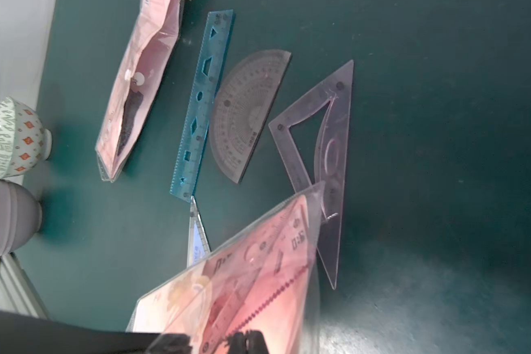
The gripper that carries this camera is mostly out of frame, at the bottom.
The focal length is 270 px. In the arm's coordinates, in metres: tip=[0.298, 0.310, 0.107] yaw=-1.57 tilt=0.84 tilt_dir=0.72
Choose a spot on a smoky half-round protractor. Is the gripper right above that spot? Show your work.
Smoky half-round protractor: pixel (247, 112)
Going straight down, the gripper lands at: (331, 298)
Gap right in the picture ~ -0.062 m
Gap up in the picture ~ 0.129 m
Picture right, in the arm's axes = (cos(yaw), sin(yaw)) = (cos(-1.57), sin(-1.57)) = (0.001, -1.000)
Picture up, in the arm's axes = (-sin(yaw), cos(yaw)) = (1.000, 0.001)
Move = gap right * picture right + gap up * picture up = -0.062 * (0.001, -1.000) + 0.129 * (1.000, 0.001) = (0.129, 0.062) m
Target = tip + move = (0.298, 0.310) + (0.129, 0.062) = (0.427, 0.372) m
Length of the move = sqrt(0.129**2 + 0.062**2) = 0.143 m
Lined up (within 0.02 m)? 0.143 >= 0.02, so no
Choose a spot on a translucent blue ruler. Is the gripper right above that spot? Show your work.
Translucent blue ruler: pixel (204, 103)
Going straight down, the gripper lands at: (331, 298)
Gap right in the picture ~ -0.110 m
Gap up in the picture ~ 0.147 m
Picture right, in the arm's axes = (cos(yaw), sin(yaw)) = (cos(-1.57), sin(-1.57)) = (0.001, -1.000)
Picture up, in the arm's axes = (-sin(yaw), cos(yaw)) = (1.000, 0.001)
Move = gap right * picture right + gap up * picture up = -0.110 * (0.001, -1.000) + 0.147 * (1.000, 0.001) = (0.147, 0.110) m
Target = tip + move = (0.298, 0.310) + (0.147, 0.110) = (0.445, 0.420) m
Length of the move = sqrt(0.147**2 + 0.110**2) = 0.184 m
Lined up (within 0.02 m)? 0.184 >= 0.02, so no
